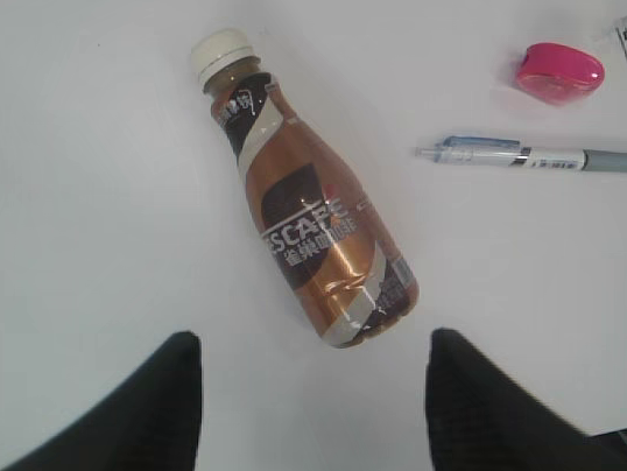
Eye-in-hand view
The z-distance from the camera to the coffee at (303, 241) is 0.268 m.
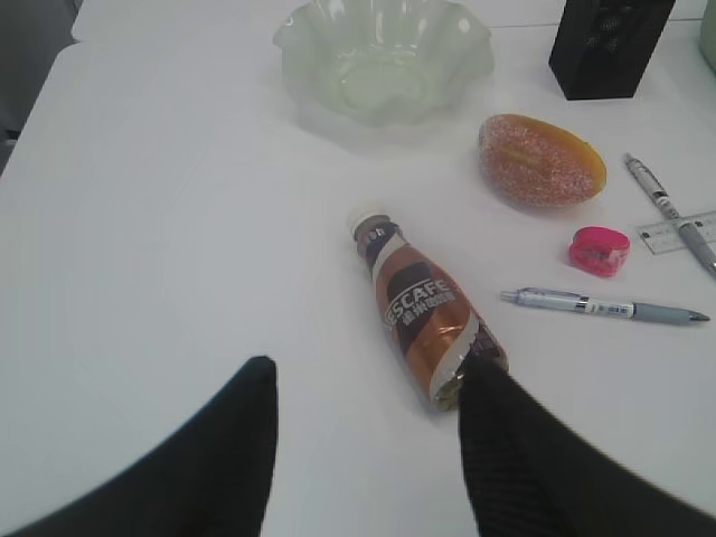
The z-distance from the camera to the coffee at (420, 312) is 0.350 m.
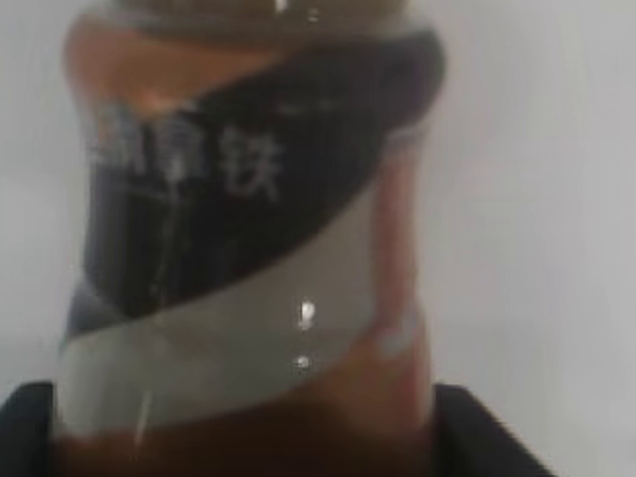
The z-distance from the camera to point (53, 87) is 0.121 m.
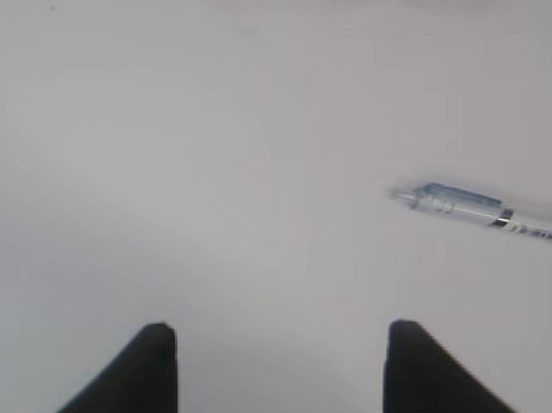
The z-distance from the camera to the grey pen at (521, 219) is 0.318 m.
